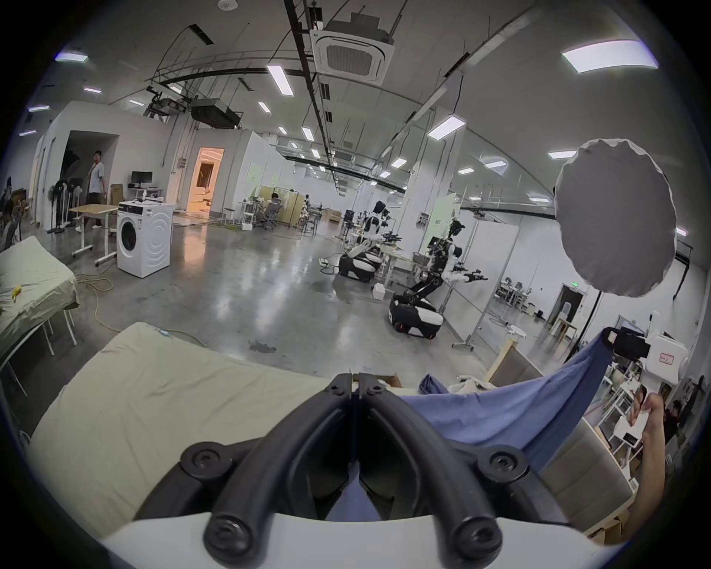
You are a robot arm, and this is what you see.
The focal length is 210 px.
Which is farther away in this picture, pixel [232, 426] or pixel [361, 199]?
pixel [361, 199]

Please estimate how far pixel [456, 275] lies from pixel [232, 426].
2.49 meters

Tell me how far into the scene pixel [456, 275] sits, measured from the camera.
2.33 meters

